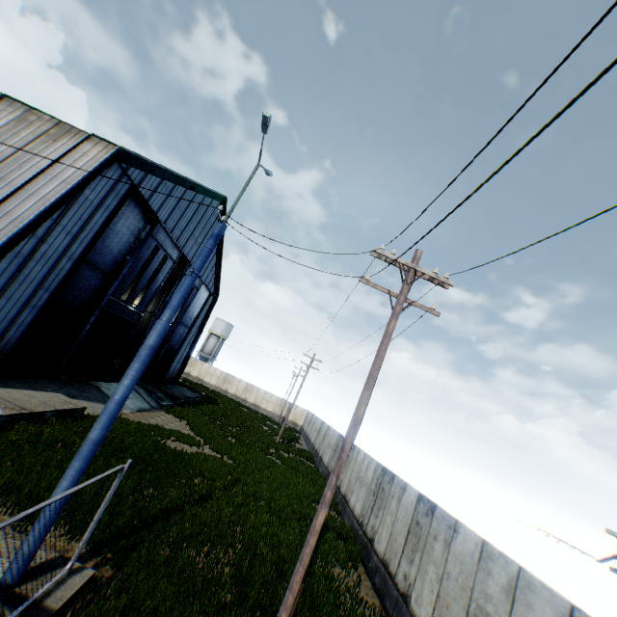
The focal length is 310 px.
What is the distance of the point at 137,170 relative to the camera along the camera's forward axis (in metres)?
15.8

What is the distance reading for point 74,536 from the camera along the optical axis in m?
7.17

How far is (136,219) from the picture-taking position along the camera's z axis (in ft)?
59.3

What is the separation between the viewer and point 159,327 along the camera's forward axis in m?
6.56

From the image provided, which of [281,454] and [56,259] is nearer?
[56,259]

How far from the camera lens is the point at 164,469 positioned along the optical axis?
42.1 feet

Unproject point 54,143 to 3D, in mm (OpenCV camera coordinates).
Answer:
(-10898, -7093, 13234)

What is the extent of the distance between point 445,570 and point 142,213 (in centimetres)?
2119

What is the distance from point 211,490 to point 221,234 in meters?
10.7

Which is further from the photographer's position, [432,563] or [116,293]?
[116,293]

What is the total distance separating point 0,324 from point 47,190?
5686mm

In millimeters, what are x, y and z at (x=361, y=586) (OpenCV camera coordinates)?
(1889, 10002, 11094)

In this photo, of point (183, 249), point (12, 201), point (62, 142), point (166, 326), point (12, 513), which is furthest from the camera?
point (183, 249)

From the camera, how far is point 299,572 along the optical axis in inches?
250

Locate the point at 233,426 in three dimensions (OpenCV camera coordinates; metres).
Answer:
(-6.99, 11.05, 28.86)

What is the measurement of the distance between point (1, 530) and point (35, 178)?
483 inches

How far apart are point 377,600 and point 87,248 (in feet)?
61.5

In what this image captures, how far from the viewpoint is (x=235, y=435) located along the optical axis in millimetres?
24984

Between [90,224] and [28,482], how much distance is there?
11.0 metres

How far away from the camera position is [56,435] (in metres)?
10.9

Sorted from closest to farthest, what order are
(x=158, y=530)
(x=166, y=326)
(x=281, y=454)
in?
(x=166, y=326) < (x=158, y=530) < (x=281, y=454)

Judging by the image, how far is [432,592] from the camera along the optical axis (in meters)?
8.60

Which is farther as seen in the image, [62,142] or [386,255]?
[62,142]
